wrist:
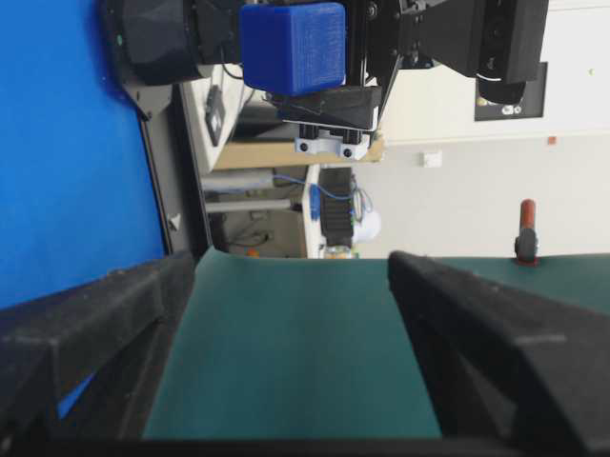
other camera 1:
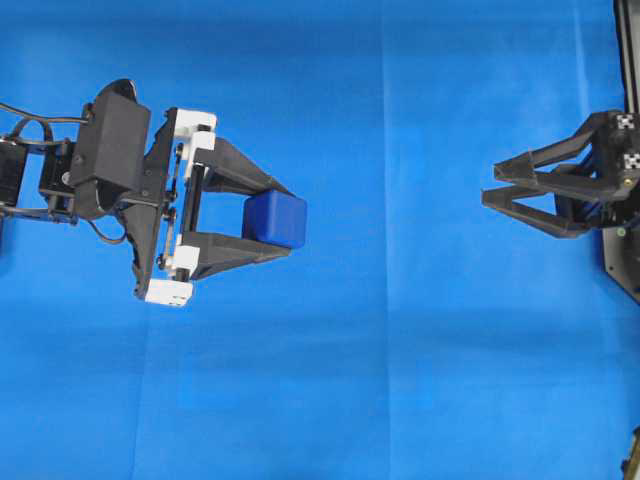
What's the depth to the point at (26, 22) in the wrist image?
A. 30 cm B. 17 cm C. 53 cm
C.
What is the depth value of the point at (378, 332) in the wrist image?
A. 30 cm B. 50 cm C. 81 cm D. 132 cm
C.
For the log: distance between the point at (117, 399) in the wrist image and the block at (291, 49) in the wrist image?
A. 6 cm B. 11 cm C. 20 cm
C.
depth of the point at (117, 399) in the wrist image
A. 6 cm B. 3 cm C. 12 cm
C.
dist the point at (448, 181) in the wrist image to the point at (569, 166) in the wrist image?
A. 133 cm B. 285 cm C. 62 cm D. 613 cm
C.
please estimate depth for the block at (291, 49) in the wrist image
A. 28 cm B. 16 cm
A.
